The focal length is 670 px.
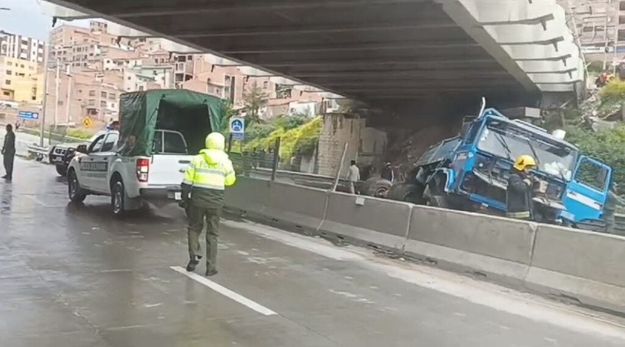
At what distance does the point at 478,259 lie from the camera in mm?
9625

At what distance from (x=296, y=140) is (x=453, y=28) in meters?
29.5

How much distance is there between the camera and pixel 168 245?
11.2m

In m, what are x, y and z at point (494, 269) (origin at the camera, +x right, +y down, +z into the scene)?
(2.52, 1.33, 9.32)

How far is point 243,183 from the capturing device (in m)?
16.9

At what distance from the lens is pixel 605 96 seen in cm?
3048

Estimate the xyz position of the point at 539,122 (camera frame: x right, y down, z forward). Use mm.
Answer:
(9149, -2063, 27094)

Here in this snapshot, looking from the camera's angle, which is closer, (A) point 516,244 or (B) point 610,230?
(A) point 516,244

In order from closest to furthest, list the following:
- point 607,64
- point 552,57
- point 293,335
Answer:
point 293,335, point 552,57, point 607,64

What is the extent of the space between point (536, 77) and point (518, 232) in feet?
59.0

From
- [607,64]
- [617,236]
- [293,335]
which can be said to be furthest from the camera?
[607,64]

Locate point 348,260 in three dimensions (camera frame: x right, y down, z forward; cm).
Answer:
(57, 138, 1061)

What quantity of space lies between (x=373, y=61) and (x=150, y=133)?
1121cm

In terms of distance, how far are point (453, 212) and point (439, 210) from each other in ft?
1.02

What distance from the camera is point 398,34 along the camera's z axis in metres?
18.7

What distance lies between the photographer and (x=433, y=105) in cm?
3381

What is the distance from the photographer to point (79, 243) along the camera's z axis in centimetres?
1083

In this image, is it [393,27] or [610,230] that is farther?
[393,27]

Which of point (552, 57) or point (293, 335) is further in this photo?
point (552, 57)

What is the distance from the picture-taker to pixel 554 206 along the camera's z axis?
45.1 feet

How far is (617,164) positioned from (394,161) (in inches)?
520

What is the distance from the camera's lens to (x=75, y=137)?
47.8 metres

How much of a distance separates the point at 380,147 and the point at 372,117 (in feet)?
6.13
